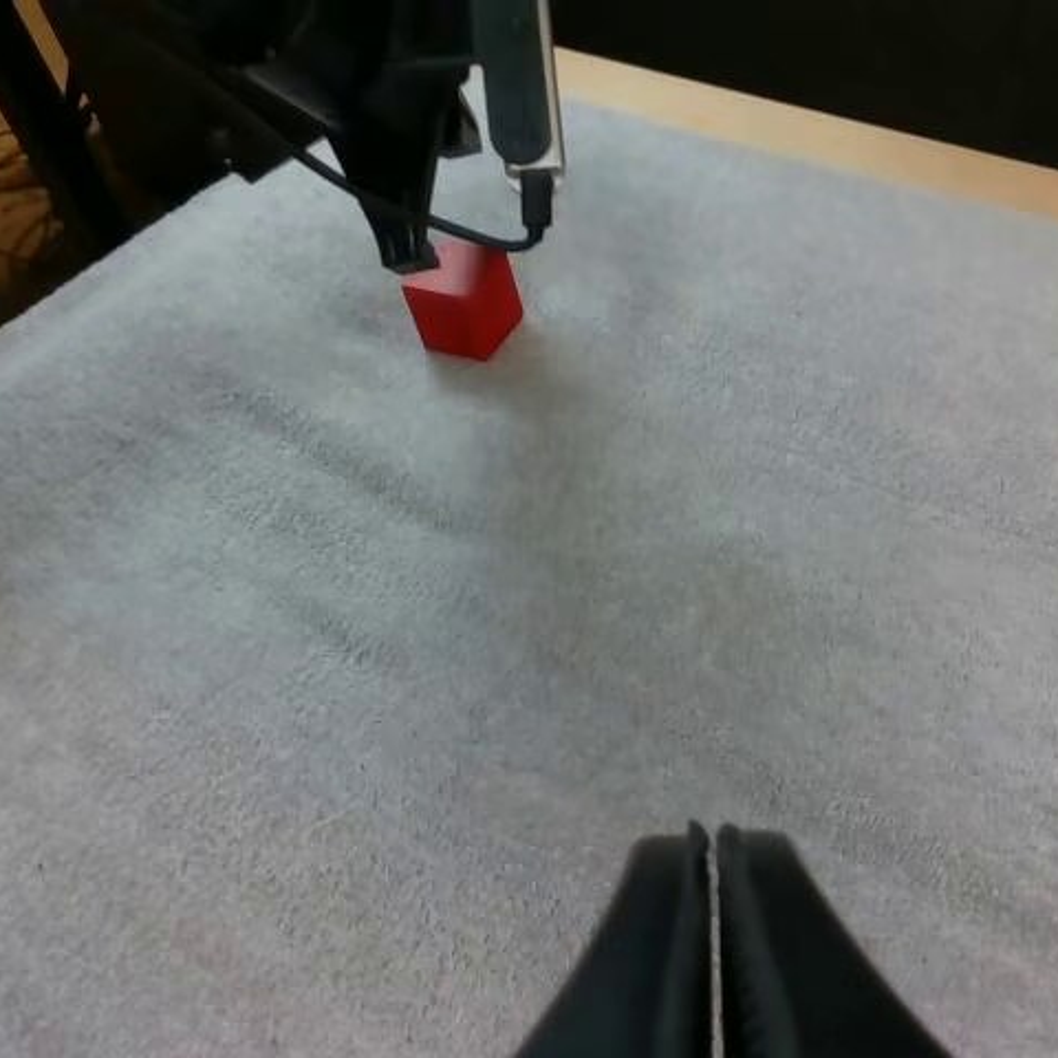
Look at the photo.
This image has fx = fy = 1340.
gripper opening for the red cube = 5.3 cm.
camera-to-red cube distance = 63.4 cm.
